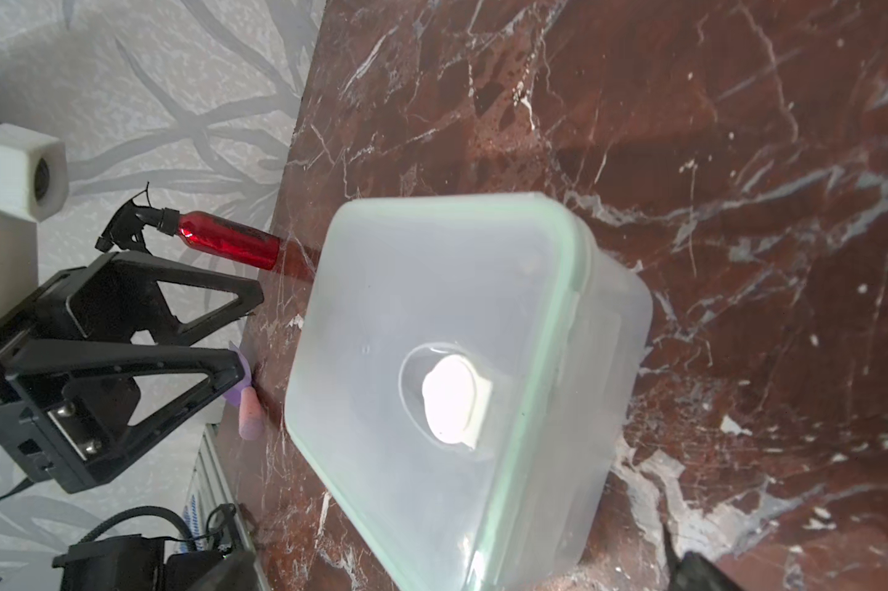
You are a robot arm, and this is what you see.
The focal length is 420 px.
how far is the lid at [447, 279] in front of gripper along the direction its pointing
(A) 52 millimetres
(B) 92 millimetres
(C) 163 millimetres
(B)
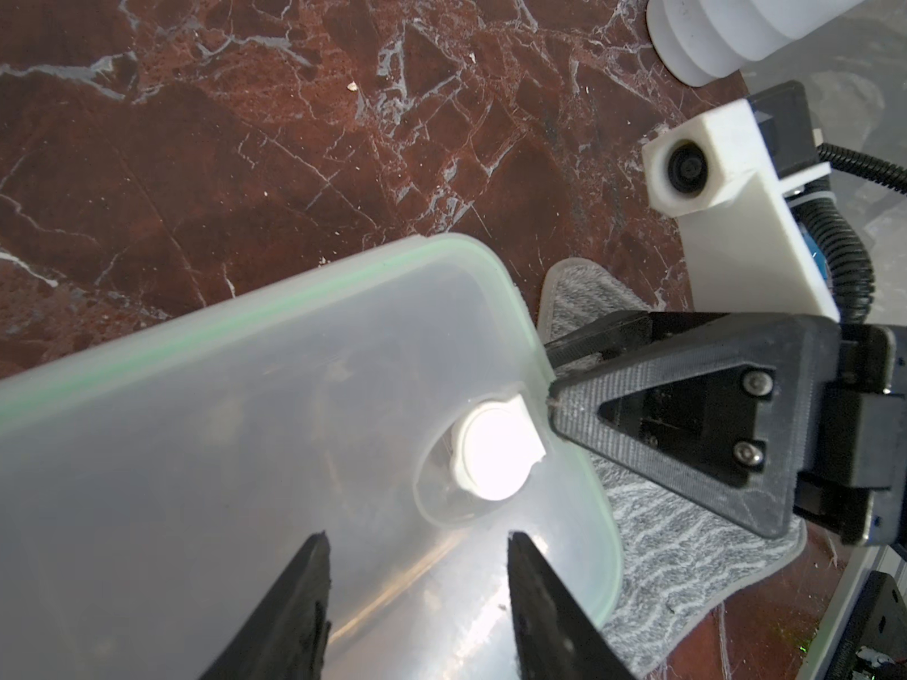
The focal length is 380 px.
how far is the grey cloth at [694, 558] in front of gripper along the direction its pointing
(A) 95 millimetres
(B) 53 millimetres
(A)
